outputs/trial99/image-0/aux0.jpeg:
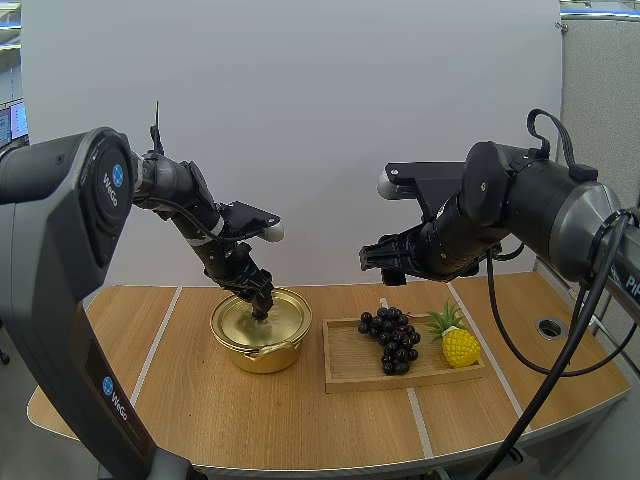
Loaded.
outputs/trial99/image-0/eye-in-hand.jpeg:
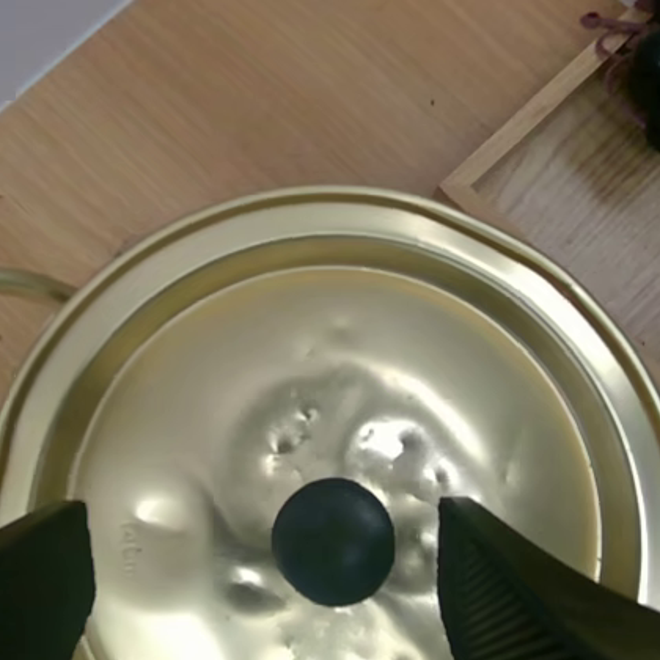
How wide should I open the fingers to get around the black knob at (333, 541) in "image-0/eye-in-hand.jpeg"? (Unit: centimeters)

2.5

